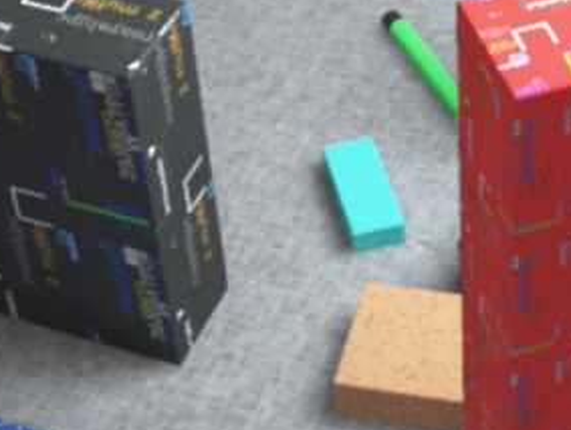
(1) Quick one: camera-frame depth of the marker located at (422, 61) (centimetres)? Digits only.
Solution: 110.6
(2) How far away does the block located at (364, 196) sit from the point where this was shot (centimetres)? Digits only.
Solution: 101.9
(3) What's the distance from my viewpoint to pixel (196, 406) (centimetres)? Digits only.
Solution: 94.5
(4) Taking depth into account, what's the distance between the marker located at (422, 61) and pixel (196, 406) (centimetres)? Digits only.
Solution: 27.9
